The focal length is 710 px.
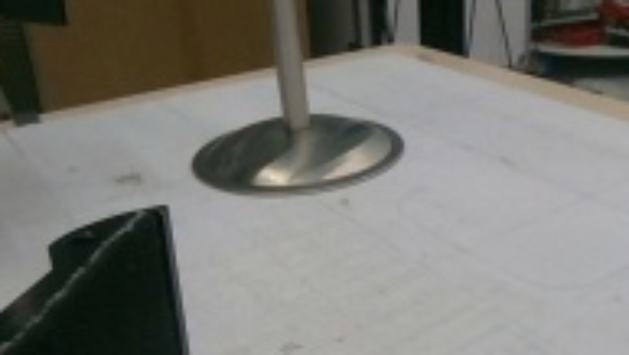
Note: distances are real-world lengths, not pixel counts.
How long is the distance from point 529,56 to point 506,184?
2632mm

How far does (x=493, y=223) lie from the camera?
38.6cm

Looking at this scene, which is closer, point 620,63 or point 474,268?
point 474,268

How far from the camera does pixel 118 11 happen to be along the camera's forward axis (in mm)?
1981

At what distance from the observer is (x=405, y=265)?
354mm

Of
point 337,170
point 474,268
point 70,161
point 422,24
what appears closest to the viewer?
point 474,268

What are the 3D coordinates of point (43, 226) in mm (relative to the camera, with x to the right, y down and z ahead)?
(-155, 29, 446)

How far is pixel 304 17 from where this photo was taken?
7.155 ft

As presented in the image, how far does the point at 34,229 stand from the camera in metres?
0.44

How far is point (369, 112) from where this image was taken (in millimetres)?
598

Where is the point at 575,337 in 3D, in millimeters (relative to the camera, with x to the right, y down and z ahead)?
(109, 67, 283)

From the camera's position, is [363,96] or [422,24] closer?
[363,96]

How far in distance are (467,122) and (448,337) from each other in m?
0.29

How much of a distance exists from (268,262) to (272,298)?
1.36 inches

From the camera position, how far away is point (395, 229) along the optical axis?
39.1cm

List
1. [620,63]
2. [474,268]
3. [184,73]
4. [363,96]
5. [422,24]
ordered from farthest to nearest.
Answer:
1. [620,63]
2. [184,73]
3. [422,24]
4. [363,96]
5. [474,268]

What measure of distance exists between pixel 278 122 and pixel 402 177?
0.13 metres

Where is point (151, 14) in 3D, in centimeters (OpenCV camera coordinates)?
(-42.3, -43.5, 201.6)

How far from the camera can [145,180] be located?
1.630 feet

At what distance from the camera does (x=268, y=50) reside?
2187 mm

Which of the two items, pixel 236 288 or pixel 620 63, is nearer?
pixel 236 288

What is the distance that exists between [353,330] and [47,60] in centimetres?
181.1

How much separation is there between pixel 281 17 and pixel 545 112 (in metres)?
0.23
